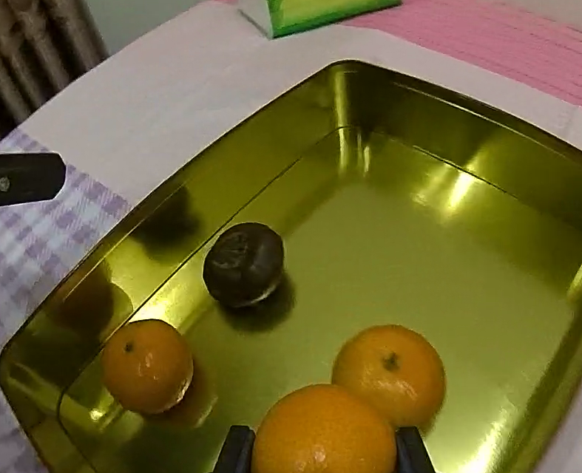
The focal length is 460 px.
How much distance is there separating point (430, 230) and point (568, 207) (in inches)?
2.85

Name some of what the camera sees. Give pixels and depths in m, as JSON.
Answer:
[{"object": "orange", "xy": [323, 462], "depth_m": 0.091}]

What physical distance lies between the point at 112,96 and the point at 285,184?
214 mm

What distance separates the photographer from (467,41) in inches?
13.33

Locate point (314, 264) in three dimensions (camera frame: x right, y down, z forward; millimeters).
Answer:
(11, 13, 214)

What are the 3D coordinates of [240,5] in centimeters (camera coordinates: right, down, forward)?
(-5.2, -23.5, 41.6)

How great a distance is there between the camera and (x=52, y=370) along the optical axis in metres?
0.178

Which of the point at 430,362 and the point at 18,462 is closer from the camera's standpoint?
the point at 430,362

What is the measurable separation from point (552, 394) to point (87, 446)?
0.199 meters

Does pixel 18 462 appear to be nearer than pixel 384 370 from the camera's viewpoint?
No

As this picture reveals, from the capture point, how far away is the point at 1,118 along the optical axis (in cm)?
94.3

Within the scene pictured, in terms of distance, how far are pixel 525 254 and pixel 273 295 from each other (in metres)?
0.122

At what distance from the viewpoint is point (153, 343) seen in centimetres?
16.9

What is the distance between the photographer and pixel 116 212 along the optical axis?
26.3 cm

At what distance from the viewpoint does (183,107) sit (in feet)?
1.066

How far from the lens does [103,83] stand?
0.388 metres

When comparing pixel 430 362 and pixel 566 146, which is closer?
pixel 430 362

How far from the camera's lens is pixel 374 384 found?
14.3cm
